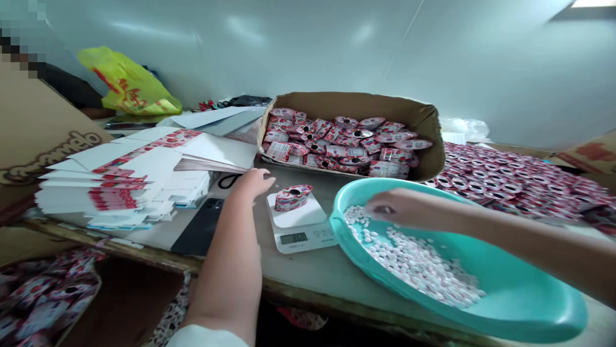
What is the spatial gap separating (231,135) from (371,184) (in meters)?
0.511

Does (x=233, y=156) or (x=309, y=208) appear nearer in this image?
(x=309, y=208)

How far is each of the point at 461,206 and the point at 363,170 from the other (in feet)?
1.011

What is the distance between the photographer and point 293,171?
59.5 cm

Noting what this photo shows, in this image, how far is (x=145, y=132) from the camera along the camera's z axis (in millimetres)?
406

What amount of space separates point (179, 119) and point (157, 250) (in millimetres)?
702

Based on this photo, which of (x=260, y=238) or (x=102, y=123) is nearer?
(x=260, y=238)

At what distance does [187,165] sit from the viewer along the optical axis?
37.5 centimetres

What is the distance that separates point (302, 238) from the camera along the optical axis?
1.108 feet

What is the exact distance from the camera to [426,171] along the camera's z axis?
1.741 ft

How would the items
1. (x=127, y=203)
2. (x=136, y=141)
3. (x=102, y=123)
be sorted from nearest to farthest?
(x=127, y=203) < (x=136, y=141) < (x=102, y=123)

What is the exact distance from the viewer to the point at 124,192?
0.254 meters

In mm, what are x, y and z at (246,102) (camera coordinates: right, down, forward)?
(-374, -581, 901)

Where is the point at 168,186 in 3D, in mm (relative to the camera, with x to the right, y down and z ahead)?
(-323, 41, 320)

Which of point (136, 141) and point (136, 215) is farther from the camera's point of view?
point (136, 141)

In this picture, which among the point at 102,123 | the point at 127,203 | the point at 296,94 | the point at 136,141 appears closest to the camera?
the point at 127,203

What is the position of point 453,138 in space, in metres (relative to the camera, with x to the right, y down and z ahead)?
(0.790, -0.262, 1.031)

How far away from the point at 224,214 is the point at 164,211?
0.147 metres

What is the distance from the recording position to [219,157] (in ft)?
1.402

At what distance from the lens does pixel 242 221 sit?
0.888ft

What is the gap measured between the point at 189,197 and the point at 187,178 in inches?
2.52

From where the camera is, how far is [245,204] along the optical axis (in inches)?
11.49

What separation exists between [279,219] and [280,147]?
11.34 inches
